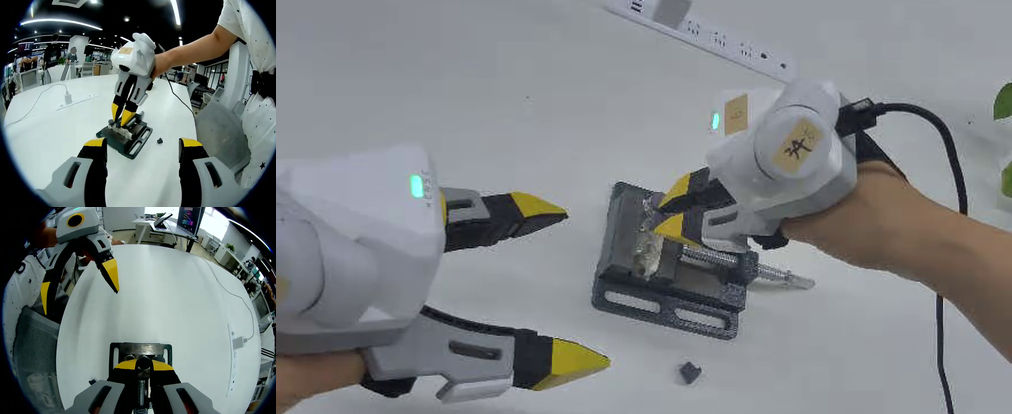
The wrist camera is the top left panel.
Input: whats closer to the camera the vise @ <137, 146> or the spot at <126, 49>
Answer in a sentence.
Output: Looking at the vise @ <137, 146> and the spot at <126, 49>, what sits nearer the lens is the spot at <126, 49>.
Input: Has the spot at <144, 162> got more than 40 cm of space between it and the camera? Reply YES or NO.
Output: NO.
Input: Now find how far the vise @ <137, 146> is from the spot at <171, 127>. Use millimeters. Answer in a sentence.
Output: The vise @ <137, 146> lies at a distance from the spot at <171, 127> of about 182 mm.
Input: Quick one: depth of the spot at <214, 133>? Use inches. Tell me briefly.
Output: The spot at <214, 133> is at a depth of 9.9 in.
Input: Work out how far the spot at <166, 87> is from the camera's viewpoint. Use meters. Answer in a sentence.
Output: The estimated depth of the spot at <166, 87> from the camera is 1.202 m.
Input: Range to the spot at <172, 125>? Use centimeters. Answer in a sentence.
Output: From where the picture was taken, the spot at <172, 125> is about 37.8 cm away.
